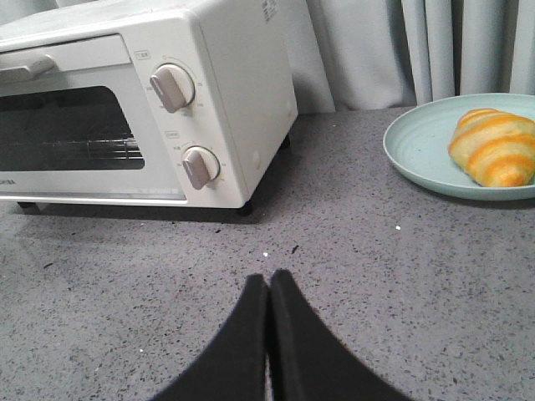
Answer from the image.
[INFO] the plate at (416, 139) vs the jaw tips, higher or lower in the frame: higher
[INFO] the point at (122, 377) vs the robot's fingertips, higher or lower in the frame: lower
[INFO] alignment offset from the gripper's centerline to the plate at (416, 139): 175 mm right / 41 mm down
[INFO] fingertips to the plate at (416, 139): 410 mm
